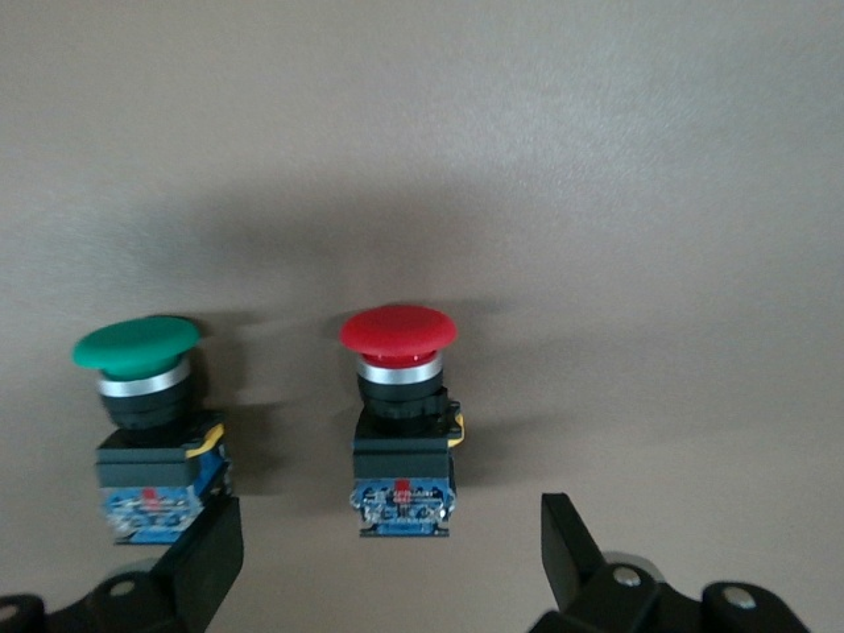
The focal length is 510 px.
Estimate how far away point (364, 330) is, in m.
0.17
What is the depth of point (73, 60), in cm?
16.9
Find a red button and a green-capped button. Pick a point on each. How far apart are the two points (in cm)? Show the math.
Red button: at (397, 336), depth ≈ 16.5 cm
Green-capped button: at (139, 348), depth ≈ 16.8 cm
Difference across the image ≈ 8.6 cm
Depth difference = 16.8 - 16.5 = 0.3 cm
Total distance = √(difference across the image² + depth difference²) = √(8.6² + 0.3²) = 8.6 cm
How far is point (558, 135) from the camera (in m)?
0.17
